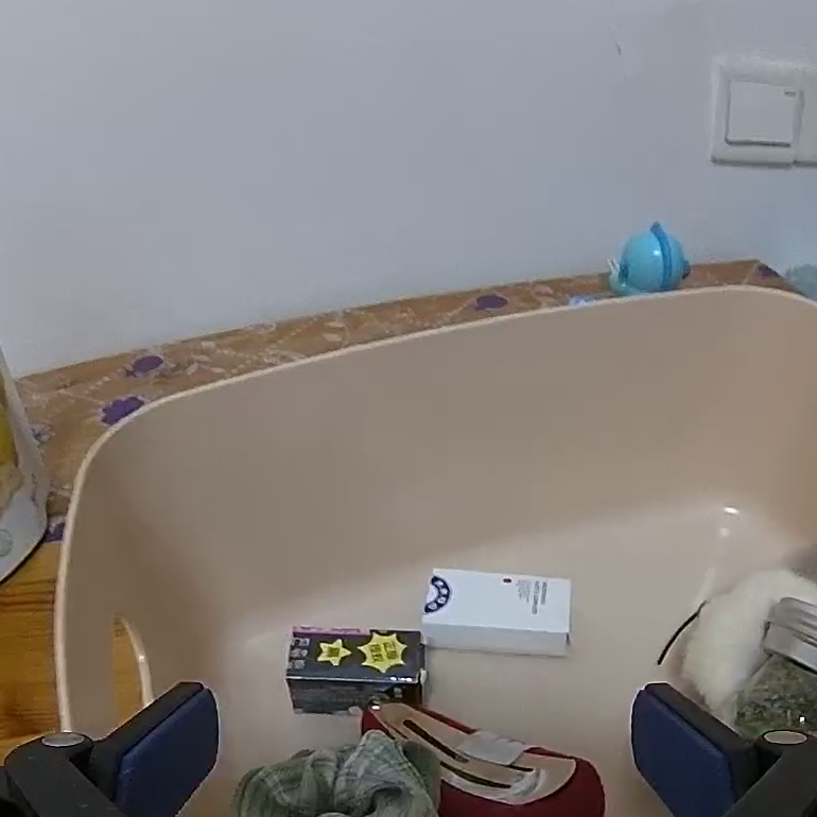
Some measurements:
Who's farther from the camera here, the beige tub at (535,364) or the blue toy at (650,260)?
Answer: The blue toy sits farther back.
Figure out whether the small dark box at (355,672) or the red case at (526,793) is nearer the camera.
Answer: The red case is closest.
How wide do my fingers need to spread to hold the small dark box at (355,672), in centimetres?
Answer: The small dark box at (355,672): about 3.0 centimetres.
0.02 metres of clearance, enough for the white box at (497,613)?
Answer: no
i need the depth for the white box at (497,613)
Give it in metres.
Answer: Its depth is about 0.315 metres.
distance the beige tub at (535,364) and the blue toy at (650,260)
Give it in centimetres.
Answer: I'd say 24.4 centimetres.
